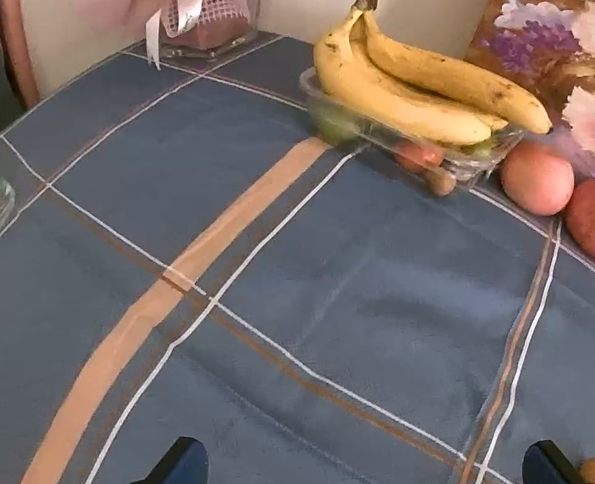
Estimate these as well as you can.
Q: What distance is the surface at [324, 254] from the camera at?
a. 0.064 m
b. 0.271 m
c. 0.132 m
d. 0.558 m
A: b. 0.271 m
Q: Depth of the surface at [154, 431] from the viewer?
a. 0.353 m
b. 0.105 m
c. 0.648 m
d. 0.193 m
A: d. 0.193 m
Q: Is it the case that the surface at [339, 409] lies farther from the camera than the surface at [482, 131]?
a. No
b. Yes
A: a. No
Q: Need depth of the surface at [168, 290] from the camera.
a. 0.400 m
b. 0.250 m
c. 0.640 m
A: b. 0.250 m
